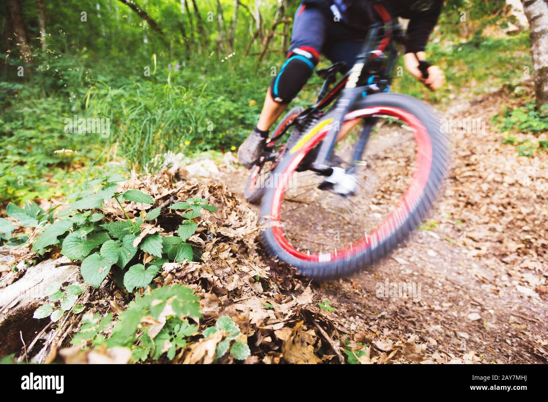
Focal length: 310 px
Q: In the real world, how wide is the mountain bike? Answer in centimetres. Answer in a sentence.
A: It's about 62.1 cm across.
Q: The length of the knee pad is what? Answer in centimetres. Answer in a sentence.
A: It measures roughly 26.2 cm.
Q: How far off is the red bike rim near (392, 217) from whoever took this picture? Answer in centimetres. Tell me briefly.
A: Close to 85.2 cm.
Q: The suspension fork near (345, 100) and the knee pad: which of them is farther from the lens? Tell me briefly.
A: The knee pad.
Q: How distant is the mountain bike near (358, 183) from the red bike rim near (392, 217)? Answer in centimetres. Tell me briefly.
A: Roughly 25.1 cm in a straight line.
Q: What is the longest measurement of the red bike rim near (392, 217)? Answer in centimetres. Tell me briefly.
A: Roughly 51.8 cm.
